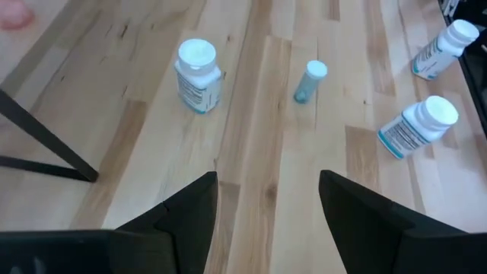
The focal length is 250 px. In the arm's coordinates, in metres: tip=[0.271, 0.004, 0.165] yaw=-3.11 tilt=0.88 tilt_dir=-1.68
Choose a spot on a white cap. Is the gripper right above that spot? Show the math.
White cap: at (316, 69)
Where the gripper would land: (229, 238)
Gap right in the image ≈ 0.095 m
Gap up in the image ≈ 0.186 m
Image right, in the arm's axes = (cos(yaw), sin(yaw)) = (cos(-3.11), sin(-3.11)) = (-1.000, -0.032)
Image up, in the arm's axes = (-sin(yaw), cos(yaw)) = (0.032, -1.000)
Move = gap right × image right + gap up × image up = 0.095 × (-1.000, -0.032) + 0.186 × (0.032, -1.000) = (-0.089, -0.189) m
Goal = tip + move = (0.271, 0.004) + (-0.089, -0.189) = (0.182, -0.185) m
Length of the move = √((-0.089)² + (-0.189)²) = 0.209 m
Lined up (within 0.02 m)? 0.209 ≥ 0.02, so no
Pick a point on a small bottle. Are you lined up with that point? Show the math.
Small bottle: at (198, 71)
Where the gripper would land: (229, 238)
Gap right in the image ≈ -0.044 m
Gap up in the image ≈ 0.150 m
Image right, in the arm's axes = (cos(yaw), sin(yaw)) = (cos(-3.11), sin(-3.11)) = (-1.000, -0.032)
Image up, in the arm's axes = (-sin(yaw), cos(yaw)) = (0.032, -1.000)
Move = gap right × image right + gap up × image up = -0.044 × (-1.000, -0.032) + 0.150 × (0.032, -1.000) = (0.049, -0.149) m
Goal = tip + move = (0.271, 0.004) + (0.049, -0.149) = (0.320, -0.145) m
Length of the move = √(0.049² + (-0.149)²) = 0.157 m
Lined up (within 0.02 m)? 0.157 ≥ 0.02, so no
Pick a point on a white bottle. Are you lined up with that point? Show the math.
White bottle: at (442, 52)
Where the gripper would land: (229, 238)
Gap right in the image ≈ 0.309 m
Gap up in the image ≈ 0.260 m
Image right, in the arm's axes = (cos(yaw), sin(yaw)) = (cos(-3.11), sin(-3.11)) = (-1.000, -0.032)
Image up, in the arm's axes = (-sin(yaw), cos(yaw)) = (0.032, -1.000)
Move = gap right × image right + gap up × image up = 0.309 × (-1.000, -0.032) + 0.260 × (0.032, -1.000) = (-0.301, -0.270) m
Goal = tip + move = (0.271, 0.004) + (-0.301, -0.270) = (-0.030, -0.266) m
Length of the move = √((-0.301)² + (-0.270)²) = 0.404 m
Lined up (within 0.02 m)? 0.404 ≥ 0.02, so no
